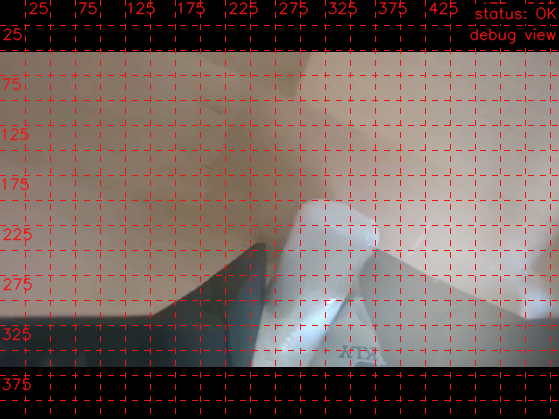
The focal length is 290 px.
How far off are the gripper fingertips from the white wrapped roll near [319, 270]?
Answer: 2.4 cm
